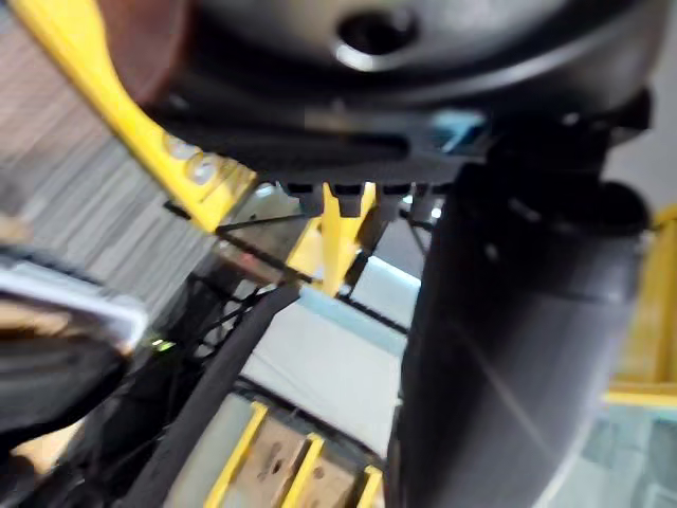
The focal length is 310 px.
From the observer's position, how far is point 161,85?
0.153ft

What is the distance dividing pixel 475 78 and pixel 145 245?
1477 millimetres

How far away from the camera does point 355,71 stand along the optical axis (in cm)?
4.4

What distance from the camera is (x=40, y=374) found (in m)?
0.351

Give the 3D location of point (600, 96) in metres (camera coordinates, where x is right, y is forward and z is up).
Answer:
(0.035, 0.045, 0.025)

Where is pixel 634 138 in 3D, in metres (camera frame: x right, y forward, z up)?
(0.046, 0.052, 0.022)

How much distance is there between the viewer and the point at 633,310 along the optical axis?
1.71 inches

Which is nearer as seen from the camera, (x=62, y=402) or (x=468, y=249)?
(x=468, y=249)

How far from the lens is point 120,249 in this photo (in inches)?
45.45

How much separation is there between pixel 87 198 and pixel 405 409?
1.219 metres

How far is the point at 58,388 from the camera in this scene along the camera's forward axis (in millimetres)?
378

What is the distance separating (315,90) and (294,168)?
0.86 inches

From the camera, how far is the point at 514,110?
1.84 inches

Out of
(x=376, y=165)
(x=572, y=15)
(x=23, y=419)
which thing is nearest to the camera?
(x=572, y=15)

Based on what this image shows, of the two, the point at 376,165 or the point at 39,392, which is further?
the point at 39,392

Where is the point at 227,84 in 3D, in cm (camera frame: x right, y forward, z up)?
(-1.8, 4.6, 2.7)

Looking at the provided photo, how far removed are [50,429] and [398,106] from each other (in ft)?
1.905

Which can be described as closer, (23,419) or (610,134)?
(610,134)

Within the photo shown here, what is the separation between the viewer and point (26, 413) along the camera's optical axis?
34.4 cm

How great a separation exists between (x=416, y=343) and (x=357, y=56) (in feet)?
0.159

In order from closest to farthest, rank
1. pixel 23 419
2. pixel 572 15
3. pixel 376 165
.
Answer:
pixel 572 15
pixel 376 165
pixel 23 419

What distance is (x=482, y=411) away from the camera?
0.051m
